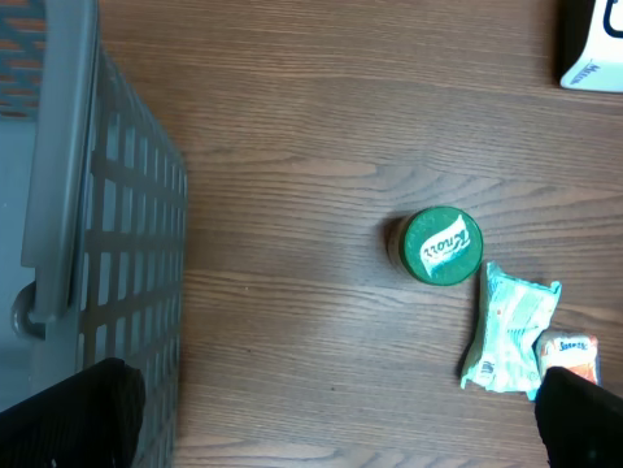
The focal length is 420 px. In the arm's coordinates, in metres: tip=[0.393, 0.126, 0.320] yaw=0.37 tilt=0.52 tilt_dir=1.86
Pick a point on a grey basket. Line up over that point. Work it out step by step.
Grey basket: at (52, 174)
Going straight down, the gripper lands at: (319, 289)
Gap right in the picture ≈ -0.098 m
Gap up in the picture ≈ 0.058 m
Picture right, in the arm's axes = (cos(yaw), sin(yaw)) = (cos(0.37), sin(0.37)) = (0.932, 0.362)
Picture up, in the arm's axes = (-sin(yaw), cos(yaw)) = (-0.362, 0.932)
Move = gap right · picture right + gap up · picture up = -0.098 · (0.932, 0.362) + 0.058 · (-0.362, 0.932) = (-0.112, 0.019) m
Goal = tip + move = (0.393, 0.126) + (-0.112, 0.019) = (0.281, 0.145) m
Distance to move = √((-0.112)² + 0.019²) = 0.114 m
Lined up already (within 0.02 m)? 0.114 ≥ 0.02, so no
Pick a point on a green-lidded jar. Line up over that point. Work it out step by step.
Green-lidded jar: at (435, 242)
Going straight down, the gripper lands at: (319, 289)
Gap right in the picture ≈ 0.091 m
Gap up in the picture ≈ 0.044 m
Picture right, in the arm's axes = (cos(yaw), sin(yaw)) = (cos(0.37), sin(0.37)) = (0.932, 0.362)
Picture up, in the arm's axes = (-sin(yaw), cos(yaw)) = (-0.362, 0.932)
Move = gap right · picture right + gap up · picture up = 0.091 · (0.932, 0.362) + 0.044 · (-0.362, 0.932) = (0.069, 0.074) m
Goal = tip + move = (0.393, 0.126) + (0.069, 0.074) = (0.462, 0.200) m
Distance to move = √(0.069² + 0.074²) = 0.101 m
Lined up already (within 0.02 m)? 0.101 ≥ 0.02, so no
